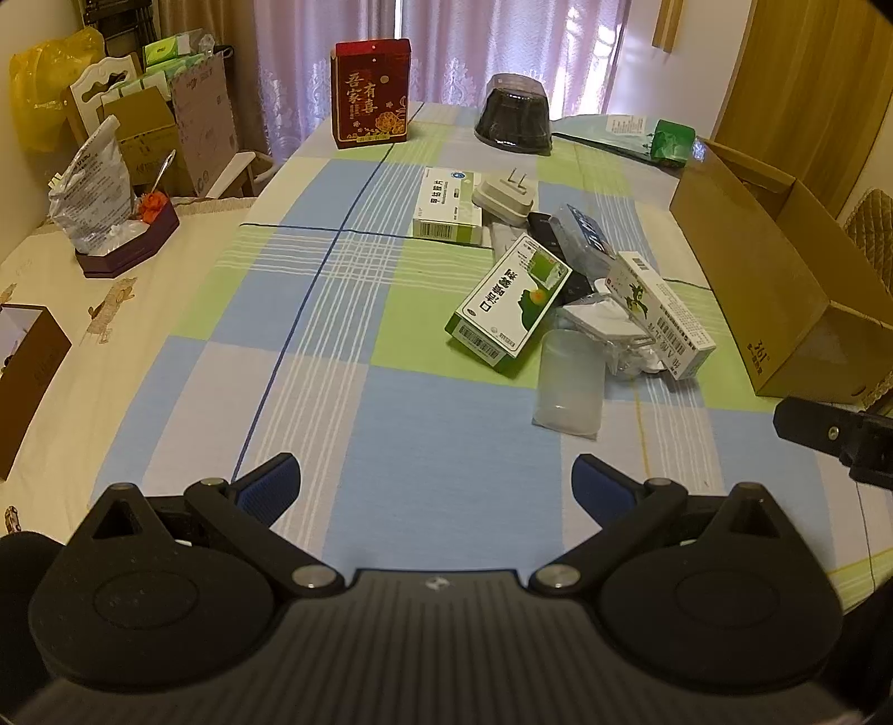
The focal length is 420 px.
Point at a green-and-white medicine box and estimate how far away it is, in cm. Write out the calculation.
Location: (447, 214)
Opposite edges: (416, 201), (480, 209)
Size in the image = √((480 − 416)² + (209 − 201)²) = 64 px
Physical size ≈ 6.8 cm
Distance = focal length × physical size ÷ size in the image = 420 × 6.8 ÷ 64 = 44.6 cm
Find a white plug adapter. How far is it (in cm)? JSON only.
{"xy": [500, 194], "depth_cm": 41.4}
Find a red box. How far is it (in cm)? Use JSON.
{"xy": [370, 71], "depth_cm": 46.4}
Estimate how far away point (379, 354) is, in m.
0.326
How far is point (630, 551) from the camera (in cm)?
6.5
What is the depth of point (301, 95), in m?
1.371
